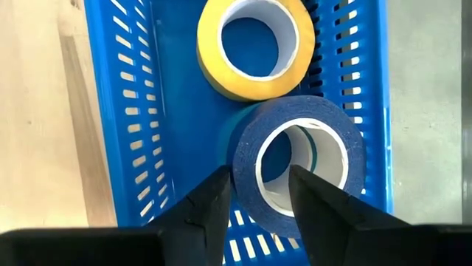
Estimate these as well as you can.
1. how about the yellow tape at (254,44), up or down from the gripper axis in the gripper cam? Answer in JSON.
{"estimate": "up"}
2. How far are the fingers' ends from the blue basket at (129,111) (centimeters)? Answer in JSON.
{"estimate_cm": 6.3}
3. Estimate how much forward motion is left before the fingertips draw level with the yellow tape at (254,44). Measure in centimeters. Answer in JSON.
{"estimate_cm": 5.9}
